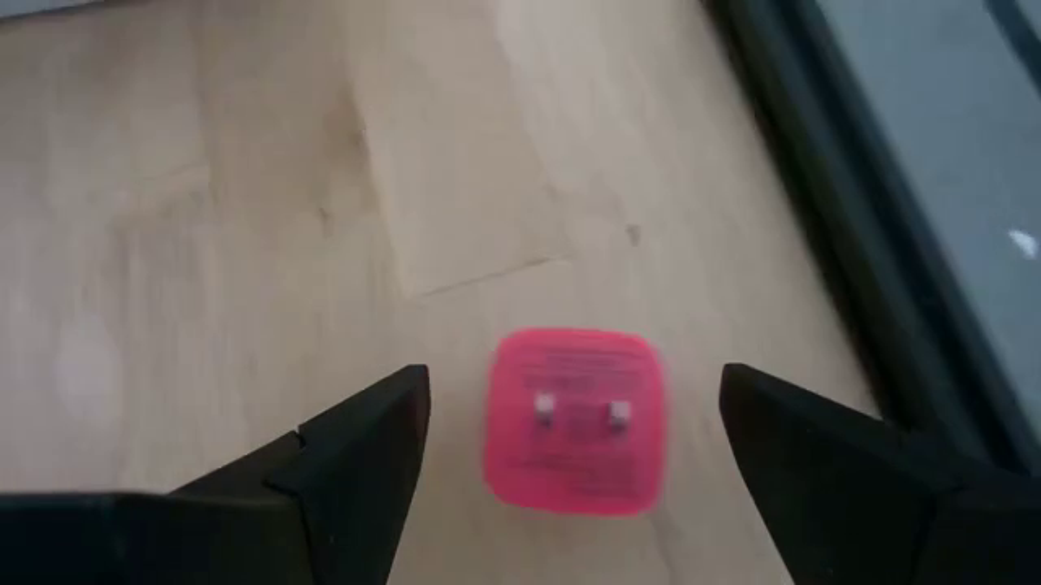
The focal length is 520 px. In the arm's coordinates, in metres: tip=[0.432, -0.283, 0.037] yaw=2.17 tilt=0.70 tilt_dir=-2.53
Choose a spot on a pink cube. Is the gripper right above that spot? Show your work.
Pink cube: pixel (576, 418)
Where the gripper would land: (572, 383)
Offset right in the image ≈ -0.001 m
Offset up in the image ≈ -0.008 m
Image right, in the arm's axes = (cos(yaw), sin(yaw)) = (cos(2.17), sin(2.17)) = (-0.564, 0.826)
Image up, in the arm's axes = (-sin(yaw), cos(yaw)) = (-0.826, -0.564)
Move = offset right · image right + offset up · image up = -0.001 · (-0.564, 0.826) + (-0.008) · (-0.826, -0.564) = (0.007, 0.004) m
Target = tip + move = (0.432, -0.283) + (0.007, 0.004) = (0.439, -0.279) m
Length of the move = √(0.007² + 0.004²) = 0.008 m
Lined up (within 0.02 m)? 0.008 < 0.02, so yes
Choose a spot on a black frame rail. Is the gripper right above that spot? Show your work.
Black frame rail: pixel (846, 212)
Where the gripper would land: (572, 383)
Offset right in the image ≈ 0.072 m
Offset up in the image ≈ 0.045 m
Image right, in the arm's axes = (cos(yaw), sin(yaw)) = (cos(2.17), sin(2.17)) = (-0.564, 0.826)
Image up, in the arm's axes = (-sin(yaw), cos(yaw)) = (-0.826, -0.564)
Move = offset right · image right + offset up · image up = 0.072 · (-0.564, 0.826) + 0.045 · (-0.826, -0.564) = (-0.078, 0.034) m
Target = tip + move = (0.432, -0.283) + (-0.078, 0.034) = (0.354, -0.249) m
Length of the move = √((-0.078)² + 0.034²) = 0.085 m
Lined up (within 0.02 m)? 0.085 ≥ 0.02, so no
